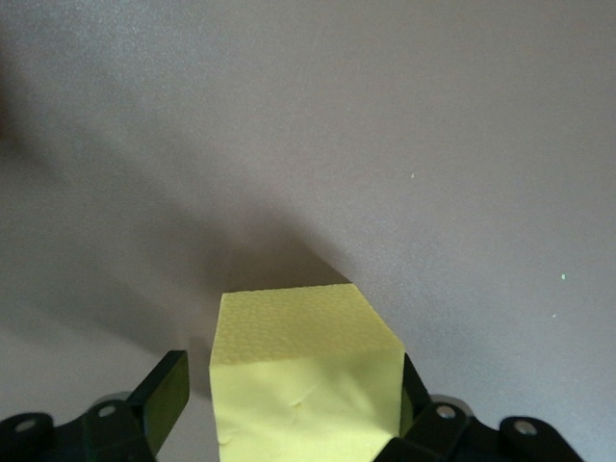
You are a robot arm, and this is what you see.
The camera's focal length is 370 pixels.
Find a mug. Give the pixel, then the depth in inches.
Mug not visible.
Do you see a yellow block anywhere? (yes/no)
Yes.
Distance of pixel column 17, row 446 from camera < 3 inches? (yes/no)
No.
